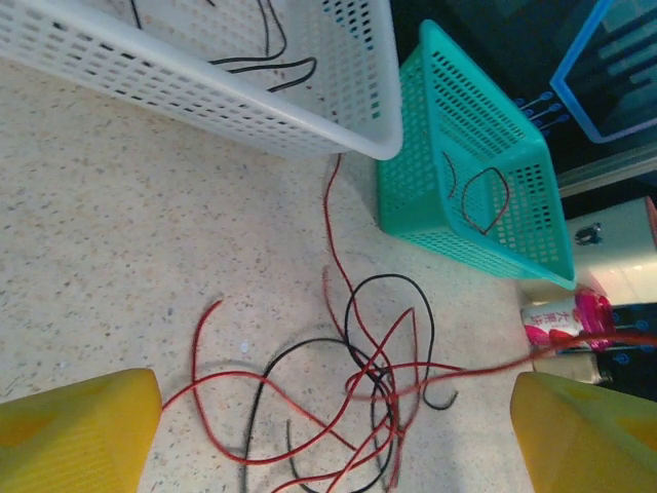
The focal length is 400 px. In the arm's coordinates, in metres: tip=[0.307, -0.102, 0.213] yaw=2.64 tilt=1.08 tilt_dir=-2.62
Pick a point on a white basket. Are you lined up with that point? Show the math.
White basket: pixel (249, 118)
Where the gripper would land if lowered straight down: (92, 396)
Offset right in the image ≈ 0.046 m
Offset up in the image ≈ 0.183 m
Image right, in the arm's axes = (cos(yaw), sin(yaw)) = (cos(2.64), sin(2.64)) = (-0.877, 0.481)
Image up, in the arm's axes = (-sin(yaw), cos(yaw)) = (-0.481, -0.877)
Move = offset right × image right + offset up × image up = 0.046 × (-0.877, 0.481) + 0.183 × (-0.481, -0.877) = (-0.128, -0.138) m
Goal = tip + move = (0.307, -0.102) + (-0.128, -0.138) = (0.179, -0.240) m
Length of the move = √((-0.128)² + (-0.138)²) = 0.188 m
Lined up (within 0.02 m)? 0.188 ≥ 0.02, so no
